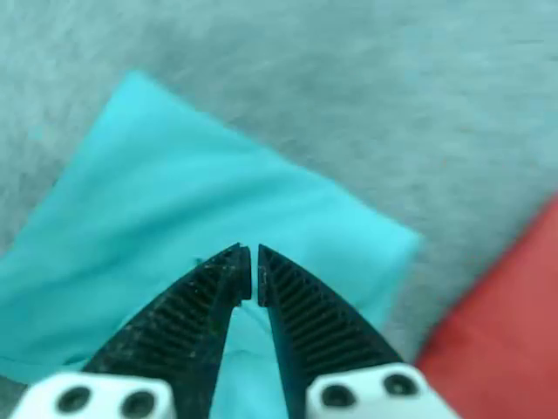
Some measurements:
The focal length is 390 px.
Prompt: Report the depth value at the surface at (138, 287). A rough figure will do. Tell me briefly.
Response: Around 7 in.

Prompt: distance camera the red shirt seen at (510, 340)
A rough figure will do. Tell me briefly.
Response: Depth: 7 in.

Prompt: How do the surface at (348, 46) and the surface at (186, 351) compare, which is closer to the camera? Tell me briefly.
Response: The surface at (186, 351), it seems.

Prompt: Tell me the distance from the viewpoint to the surface at (97, 59). A rough figure will do. Tell me briefly.
Response: That's 8 in.

Prompt: Report the point-to-point distance between the surface at (546, 202) and the red shirt seen at (510, 340). A rough figure will do. Tell me briefly.
Response: roughly 3 in

Prompt: I'd like the distance from the camera to the surface at (521, 280). A rough figure will do. Tell me briefly.
Response: I'd say 8 in.

